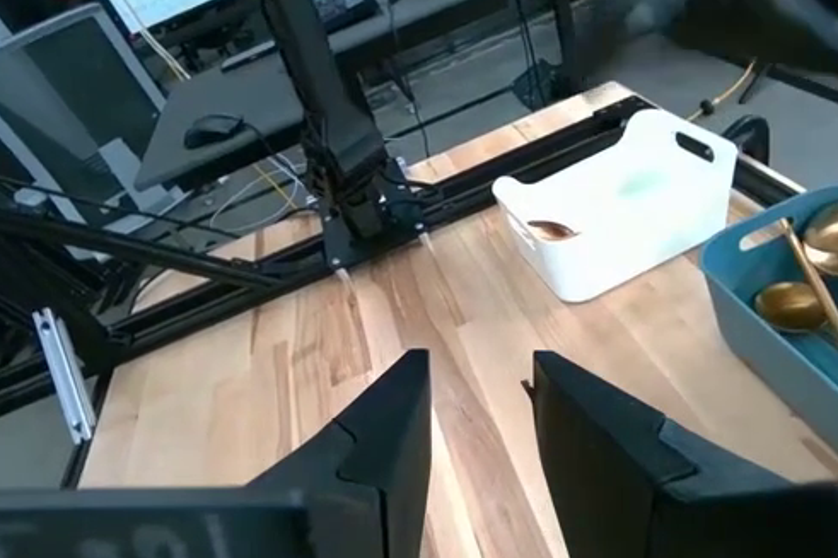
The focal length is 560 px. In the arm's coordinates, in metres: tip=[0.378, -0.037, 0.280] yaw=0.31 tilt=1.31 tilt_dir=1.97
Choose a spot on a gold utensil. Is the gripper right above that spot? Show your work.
Gold utensil: pixel (787, 302)
Where the gripper would land: below the image
Offset right in the image: about 0.181 m
Offset up in the image: about 0.242 m
Image right, in the arm's axes = (cos(yaw), sin(yaw)) = (cos(0.31), sin(0.31)) = (0.952, 0.305)
Image up, in the arm's axes = (-sin(yaw), cos(yaw)) = (-0.305, 0.952)
Move = offset right * image right + offset up * image up = 0.181 * (0.952, 0.305) + 0.242 * (-0.305, 0.952) = (0.099, 0.286) m
New position = tip + move = (0.378, -0.037) + (0.099, 0.286) = (0.477, 0.249) m
Distance to move = sqrt(0.099^2 + 0.286^2) = 0.303 m
Lined up (within 0.02 m)? 0.303 >= 0.02, so no
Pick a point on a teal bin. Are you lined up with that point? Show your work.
Teal bin: pixel (803, 367)
Where the gripper would land: below the image
Offset right in the image: about 0.142 m
Offset up in the image: about 0.148 m
Image right, in the arm's axes = (cos(yaw), sin(yaw)) = (cos(0.31), sin(0.31)) = (0.952, 0.305)
Image up, in the arm's axes = (-sin(yaw), cos(yaw)) = (-0.305, 0.952)
Move = offset right * image right + offset up * image up = 0.142 * (0.952, 0.305) + 0.148 * (-0.305, 0.952) = (0.090, 0.184) m
New position = tip + move = (0.378, -0.037) + (0.090, 0.184) = (0.468, 0.147) m
Distance to move = sqrt(0.090^2 + 0.184^2) = 0.205 m
Lined up (within 0.02 m)? 0.205 >= 0.02, so no
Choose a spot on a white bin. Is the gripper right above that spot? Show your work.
White bin: pixel (647, 222)
Where the gripper would land: below the image
Offset right in the image: about 0.108 m
Offset up in the image: about 0.334 m
Image right, in the arm's axes = (cos(yaw), sin(yaw)) = (cos(0.31), sin(0.31)) = (0.952, 0.305)
Image up, in the arm's axes = (-sin(yaw), cos(yaw)) = (-0.305, 0.952)
Move = offset right * image right + offset up * image up = 0.108 * (0.952, 0.305) + 0.334 * (-0.305, 0.952) = (0.001, 0.351) m
New position = tip + move = (0.378, -0.037) + (0.001, 0.351) = (0.379, 0.314) m
Distance to move = sqrt(0.001^2 + 0.351^2) = 0.351 m
Lined up (within 0.02 m)? 0.351 >= 0.02, so no
